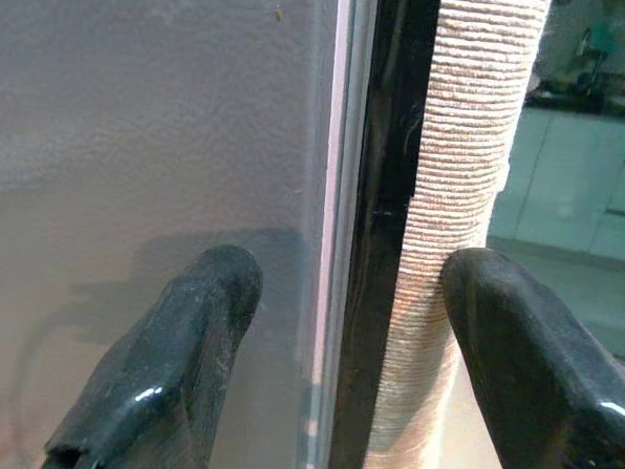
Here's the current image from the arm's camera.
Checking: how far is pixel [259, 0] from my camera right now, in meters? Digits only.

0.086

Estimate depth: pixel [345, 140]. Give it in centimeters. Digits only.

9.2

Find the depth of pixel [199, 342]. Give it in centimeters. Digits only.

6.7

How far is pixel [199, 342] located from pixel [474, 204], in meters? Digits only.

0.067

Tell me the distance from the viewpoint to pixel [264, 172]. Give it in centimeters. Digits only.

10.6

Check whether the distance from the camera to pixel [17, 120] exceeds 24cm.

No

